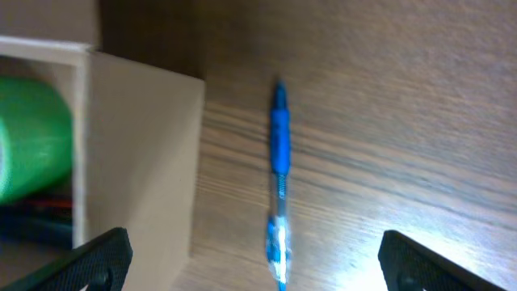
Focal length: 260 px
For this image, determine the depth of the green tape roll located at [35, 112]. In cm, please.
approx. 16.4 cm
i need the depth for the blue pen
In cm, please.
approx. 18.2 cm
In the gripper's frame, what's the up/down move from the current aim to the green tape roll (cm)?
2.1 cm up
